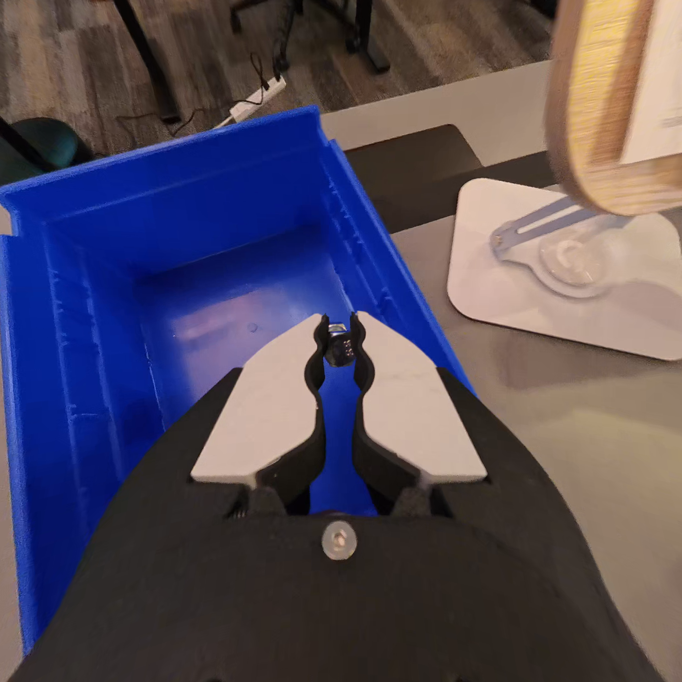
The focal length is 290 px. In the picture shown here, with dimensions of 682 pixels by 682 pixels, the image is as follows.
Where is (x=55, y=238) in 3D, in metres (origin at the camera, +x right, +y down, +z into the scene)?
(-0.200, -0.072, 0.201)

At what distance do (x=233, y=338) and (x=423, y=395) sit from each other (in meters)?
0.21

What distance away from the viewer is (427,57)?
1.48 meters

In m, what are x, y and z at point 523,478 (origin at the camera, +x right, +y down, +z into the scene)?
(0.040, 0.030, 0.062)

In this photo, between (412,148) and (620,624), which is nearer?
(620,624)

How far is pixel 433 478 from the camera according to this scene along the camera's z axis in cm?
6.2

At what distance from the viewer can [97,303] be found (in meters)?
0.21

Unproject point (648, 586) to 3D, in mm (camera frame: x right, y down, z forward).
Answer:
(222, 177, 207)

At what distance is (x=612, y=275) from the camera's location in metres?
0.28

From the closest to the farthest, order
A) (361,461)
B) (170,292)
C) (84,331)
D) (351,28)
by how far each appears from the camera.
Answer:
(361,461) < (84,331) < (170,292) < (351,28)

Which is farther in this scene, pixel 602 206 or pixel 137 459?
pixel 137 459

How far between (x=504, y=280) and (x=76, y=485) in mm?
348

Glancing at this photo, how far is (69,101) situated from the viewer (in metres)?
1.33

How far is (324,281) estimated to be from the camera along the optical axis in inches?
10.86

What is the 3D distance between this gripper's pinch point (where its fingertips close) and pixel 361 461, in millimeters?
81

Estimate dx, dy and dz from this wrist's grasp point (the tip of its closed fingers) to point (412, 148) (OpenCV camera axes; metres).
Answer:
(0.082, -0.211, 0.186)

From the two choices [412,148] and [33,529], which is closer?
[33,529]

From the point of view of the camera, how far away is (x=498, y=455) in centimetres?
6.7

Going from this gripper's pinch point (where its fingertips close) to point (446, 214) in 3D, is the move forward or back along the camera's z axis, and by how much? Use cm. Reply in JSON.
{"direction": "forward", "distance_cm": 16.0}

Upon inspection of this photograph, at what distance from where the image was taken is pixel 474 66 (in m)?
1.47

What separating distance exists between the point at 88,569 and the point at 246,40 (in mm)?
2188

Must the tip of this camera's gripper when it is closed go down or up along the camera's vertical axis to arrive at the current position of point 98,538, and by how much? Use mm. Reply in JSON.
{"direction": "down", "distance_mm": 47}

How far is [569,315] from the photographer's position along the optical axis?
0.27 m

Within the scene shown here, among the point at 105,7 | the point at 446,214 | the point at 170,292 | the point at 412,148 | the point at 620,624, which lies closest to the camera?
the point at 620,624

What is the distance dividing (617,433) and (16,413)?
401mm

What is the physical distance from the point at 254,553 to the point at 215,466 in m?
0.02

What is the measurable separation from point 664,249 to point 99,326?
513mm
